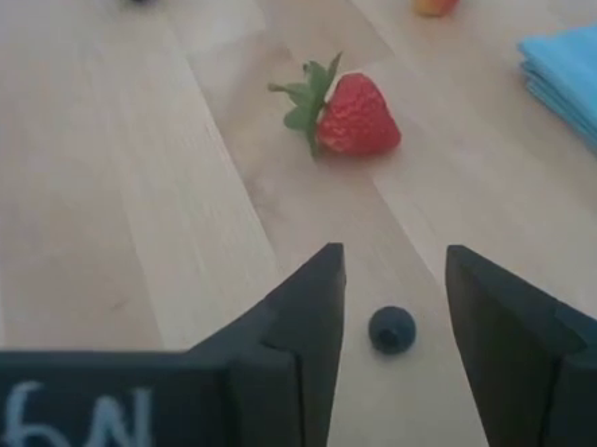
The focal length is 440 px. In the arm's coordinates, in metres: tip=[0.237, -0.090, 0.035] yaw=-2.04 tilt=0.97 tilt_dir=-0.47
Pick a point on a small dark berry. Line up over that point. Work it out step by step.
Small dark berry: pixel (391, 329)
Spot straight below the gripper: (383, 331)
Error right in the image ≈ 0.002 m
Error up in the image ≈ 0.001 m
Image right, in the arm's axes = (cos(yaw), sin(yaw)) = (cos(-2.04), sin(-2.04)) = (-0.452, -0.892)
Image up, in the arm's axes = (-sin(yaw), cos(yaw)) = (0.892, -0.452)
Move = error right × image right + error up × image up = 0.002 × (-0.452, -0.892) + 0.001 × (0.892, -0.452) = (0.000, -0.002) m
New position = tip + move = (0.237, -0.090) + (0.000, -0.002) = (0.237, -0.092) m
Length of the move = √(0.000² + (-0.002)²) = 0.002 m
Lined up before moving (within 0.02 m)? 0.002 < 0.02, so yes
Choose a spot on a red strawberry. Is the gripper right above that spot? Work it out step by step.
Red strawberry: pixel (345, 115)
Spot straight below the gripper: (383, 331)
Error right in the image ≈ -0.013 m
Error up in the image ≈ 0.072 m
Image right, in the arm's axes = (cos(yaw), sin(yaw)) = (cos(-2.04), sin(-2.04)) = (-0.452, -0.892)
Image up, in the arm's axes = (-sin(yaw), cos(yaw)) = (0.892, -0.452)
Move = error right × image right + error up × image up = -0.013 × (-0.452, -0.892) + 0.072 × (0.892, -0.452) = (0.070, -0.021) m
New position = tip + move = (0.237, -0.090) + (0.070, -0.021) = (0.307, -0.111) m
Length of the move = √(0.070² + (-0.021)²) = 0.073 m
Lined up (within 0.02 m)? 0.073 ≥ 0.02, so no
